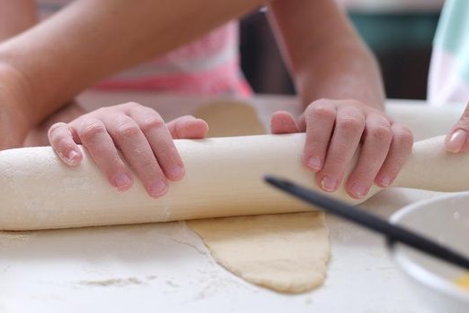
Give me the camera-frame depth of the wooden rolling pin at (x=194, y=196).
Roughly 73.1 centimetres.
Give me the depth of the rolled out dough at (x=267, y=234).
Roughly 72.1 centimetres.
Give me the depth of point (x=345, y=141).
Roughly 73.0 centimetres.
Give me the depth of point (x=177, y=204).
Roughly 73.3 centimetres.
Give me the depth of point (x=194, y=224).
Roughly 74.2 centimetres.
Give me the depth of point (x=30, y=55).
Roughly 88.8 centimetres.
